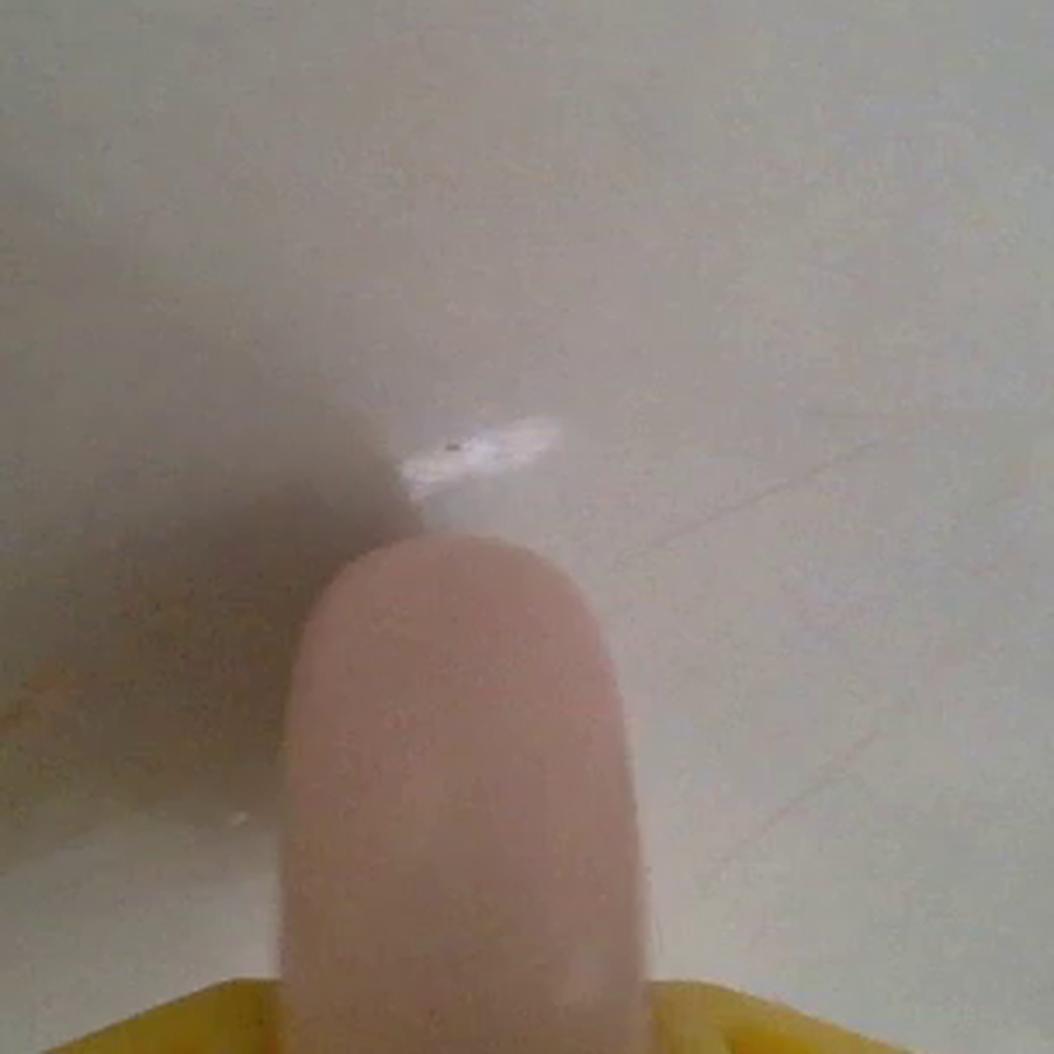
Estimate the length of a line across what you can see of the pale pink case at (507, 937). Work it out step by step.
Physical span ≈ 2.0 cm
Edge pixels: (282, 937), (643, 937)
Span in the image = 643 − 282 = 361 px
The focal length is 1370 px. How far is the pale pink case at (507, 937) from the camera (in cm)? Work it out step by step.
Distance = focal length × physical span ÷ span in the image = 1370 × 2.0 ÷ 361 = 7.6 cm
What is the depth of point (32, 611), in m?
0.088
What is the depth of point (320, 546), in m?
0.099
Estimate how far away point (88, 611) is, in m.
0.091
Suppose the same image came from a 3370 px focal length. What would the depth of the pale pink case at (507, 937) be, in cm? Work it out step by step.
Distance = focal length × physical span ÷ span in the image = 3370 × 2.0 ÷ 361 = 18.7 cm
